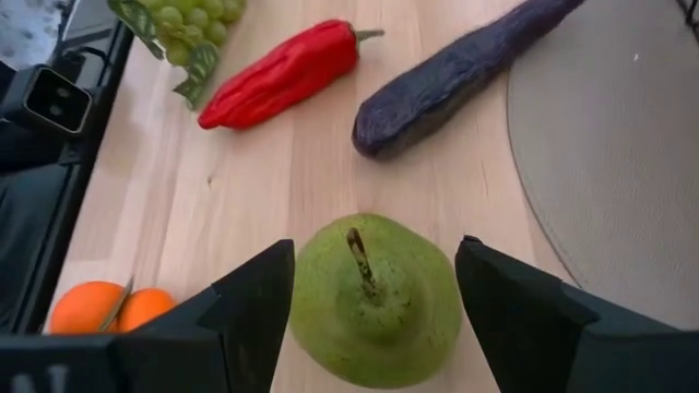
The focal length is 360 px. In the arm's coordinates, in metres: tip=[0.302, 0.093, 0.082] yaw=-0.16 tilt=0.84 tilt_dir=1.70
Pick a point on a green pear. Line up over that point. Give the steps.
Green pear: at (371, 288)
Where the gripper would land: (382, 258)
Gap right in the image ≈ -0.002 m
Gap up in the image ≈ -0.011 m
Image right, in the arm's axes = (cos(yaw), sin(yaw)) = (cos(-0.16), sin(-0.16)) = (0.987, -0.159)
Image up, in the arm's axes = (-sin(yaw), cos(yaw)) = (0.159, 0.987)
Move = gap right × image right + gap up × image up = -0.002 × (0.987, -0.159) + (-0.011) × (0.159, 0.987) = (-0.004, -0.011) m
New position = tip + move = (0.302, 0.093) + (-0.004, -0.011) = (0.298, 0.082) m
Length of the move = √((-0.004)² + (-0.011)²) = 0.012 m
Lined up before moving (within 0.02 m)? 0.012 < 0.02, so yes
